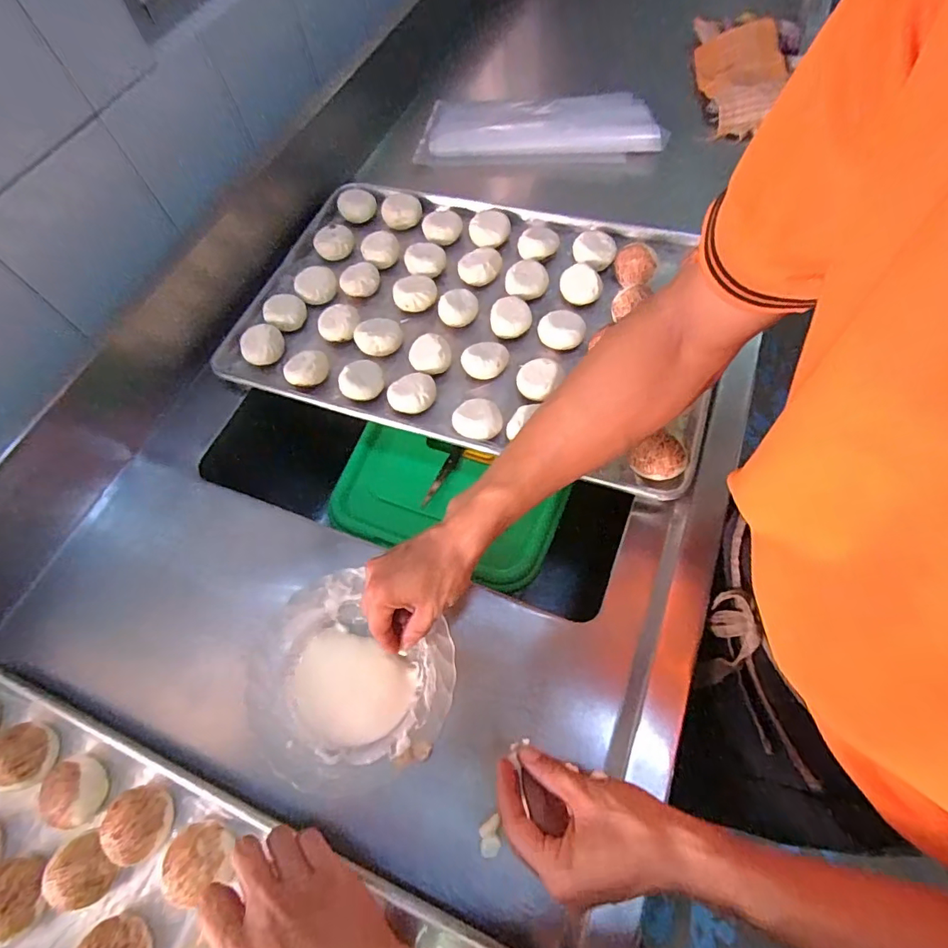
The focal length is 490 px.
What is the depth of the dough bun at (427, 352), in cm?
61.2
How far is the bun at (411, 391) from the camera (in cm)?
57.6
